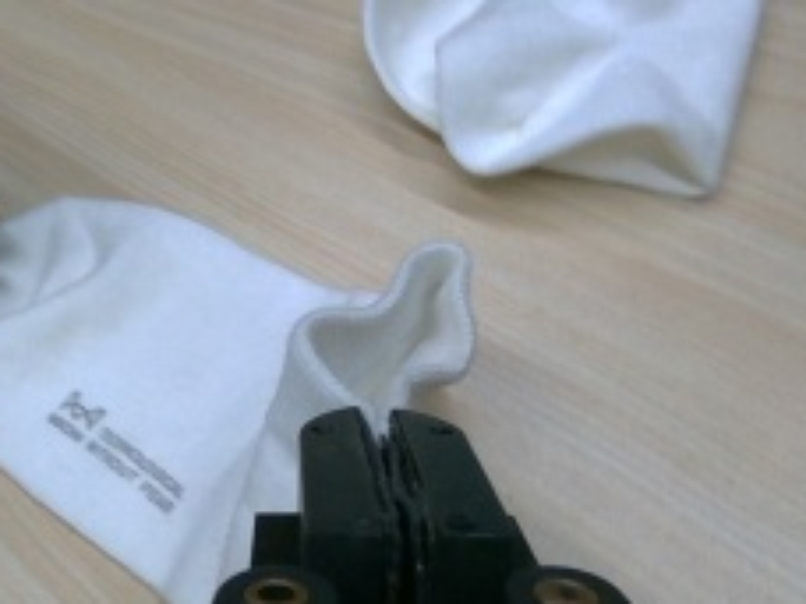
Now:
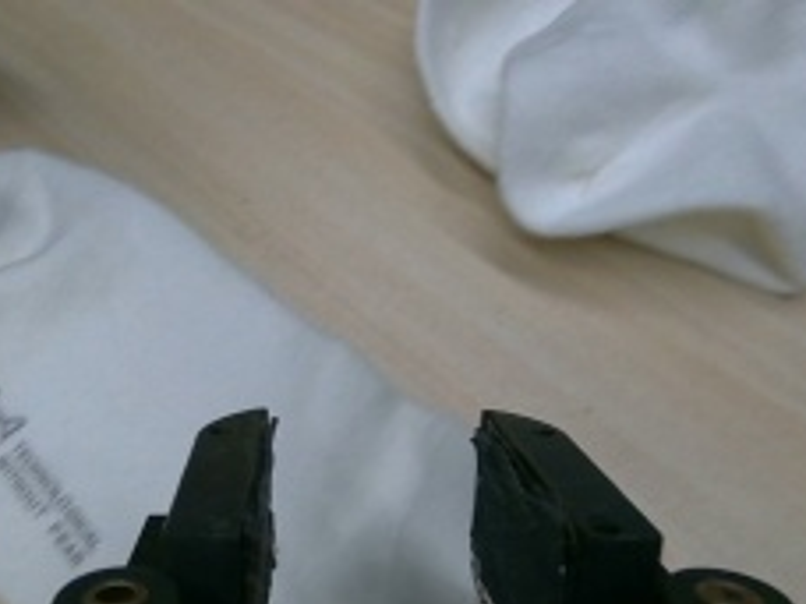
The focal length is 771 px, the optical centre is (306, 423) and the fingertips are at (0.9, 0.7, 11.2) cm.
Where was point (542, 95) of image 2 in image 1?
[469, 63]
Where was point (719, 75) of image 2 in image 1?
[619, 29]
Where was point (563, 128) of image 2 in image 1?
[491, 87]
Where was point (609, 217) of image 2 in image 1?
[536, 152]
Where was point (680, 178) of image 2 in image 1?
[592, 113]
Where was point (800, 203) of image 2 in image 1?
[697, 118]
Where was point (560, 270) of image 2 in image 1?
[505, 204]
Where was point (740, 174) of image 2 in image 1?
[641, 103]
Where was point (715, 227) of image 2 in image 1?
[629, 149]
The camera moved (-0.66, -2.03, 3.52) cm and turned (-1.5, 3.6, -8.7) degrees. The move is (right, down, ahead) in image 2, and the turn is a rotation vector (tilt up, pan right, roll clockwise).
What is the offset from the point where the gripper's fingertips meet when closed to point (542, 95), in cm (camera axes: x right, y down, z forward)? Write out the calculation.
In image 1: (469, 63)
Lens distortion: small
Corrected for the turn = (469, 63) rotated by (1.5, -3.6, 8.7) degrees = (475, 68)
Shift in x = 475 − 542 = -67 px
Pixels from centre = 475 − 306 = 169 px
Depth = (focal length × move right − pixels from centre × move ahead) ÷ shift = (771 × (-0.66) − 169 × 3.52) ÷ (-67) = (-508.86 − 594.88) ÷ (-67) = -1103.74 ÷ (-67) = 16.5 cm
Right of the camera = (x − centre x) × depth ÷ focal length = (542 − 306) × 16.5 ÷ 771 = 5.1 cm
Down from the camera = (y − centre y) × depth ÷ focal length = (95 − 423) × 16.5 ÷ 771 = -7.0 cm
From the fingertips = (right, down, depth) − fingertips = (5.1, -7.0, 16.5) − (0.9, 0.7, 11.2) = (4.2, -7.7, 5.3) cm
Would the fingertips close on that exact spot? no
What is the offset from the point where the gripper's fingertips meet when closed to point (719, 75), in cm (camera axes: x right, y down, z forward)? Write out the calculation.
In image 1: (619, 29)
Lens distortion: small
Corrected for the turn = (619, 29) rotated by (1.5, -3.6, 8.7) degrees = (624, 62)
Shift in x = 624 − 719 = -95 px
Pixels from centre = 624 − 306 = 318 px
Depth = (focal length × move right − pixels from centre × move ahead) ÷ shift = (771 × (-0.66) − 318 × 3.52) ÷ (-95) = (-508.86 − 1119.36) ÷ (-95) = -1628.22 ÷ (-95) = 17.1 cm
Right of the camera = (x − centre x) × depth ÷ focal length = (719 − 306) × 17.1 ÷ 771 = 9.2 cm
Down from the camera = (y − centre y) × depth ÷ focal length = (75 − 423) × 17.1 ÷ 771 = -7.7 cm
From the fingertips = (right, down, depth) − fingertips = (9.2, -7.7, 17.1) − (0.9, 0.7, 11.2) = (8.3, -8.4, 5.9) cm
Would the fingertips close on that exact spot? no
